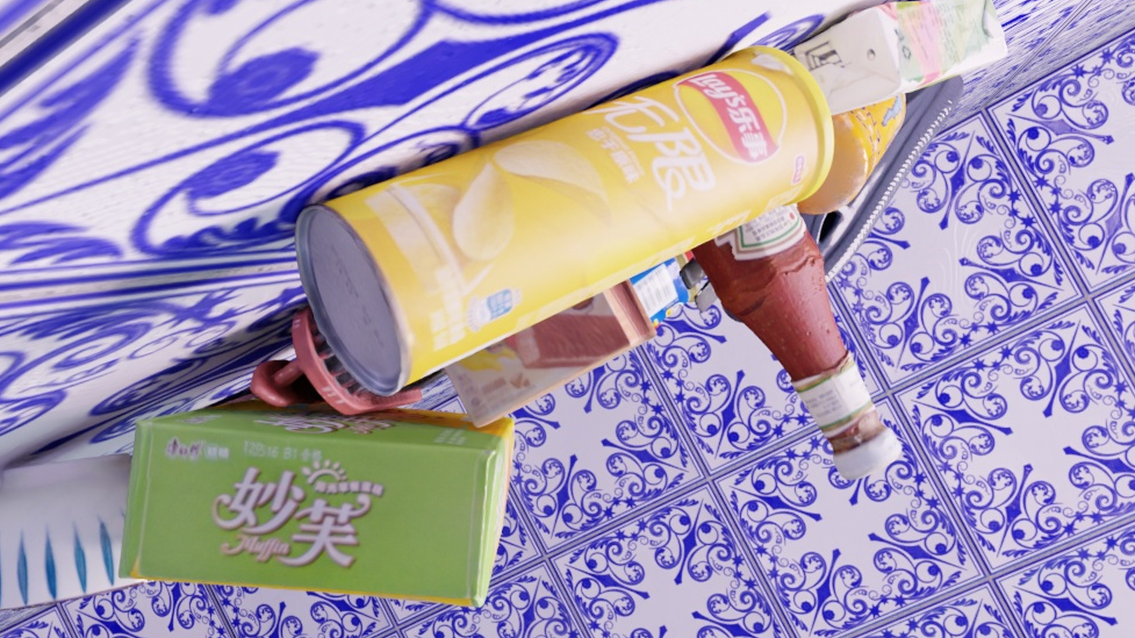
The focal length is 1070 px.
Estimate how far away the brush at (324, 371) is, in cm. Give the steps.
Opposite edges: (296, 313), (421, 400)
Actual size across the view: about 8.0 cm
Apparent size = sqrt((421 - 296)^2 + (400 - 313)^2) = 152 px
Distance from the camera = focal length * actual size / apparent size = 1070 * 8.0 / 152 = 56.3 cm
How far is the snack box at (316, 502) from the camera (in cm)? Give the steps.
Opposite edges: (129, 480), (506, 510)
Actual size across the view: about 19.5 cm
Apparent size = sqrt((506 - 129)^2 + (510 - 480)^2) = 378 px
Distance from the camera = focal length * actual size / apparent size = 1070 * 19.5 / 378 = 55.2 cm
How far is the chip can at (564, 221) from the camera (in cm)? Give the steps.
Opposite edges: (313, 313), (832, 123)
Actual size across the view: about 21.3 cm
Apparent size = sqrt((832 - 313)^2 + (313 - 123)^2) = 553 px
Distance from the camera = focal length * actual size / apparent size = 1070 * 21.3 / 553 = 41.2 cm
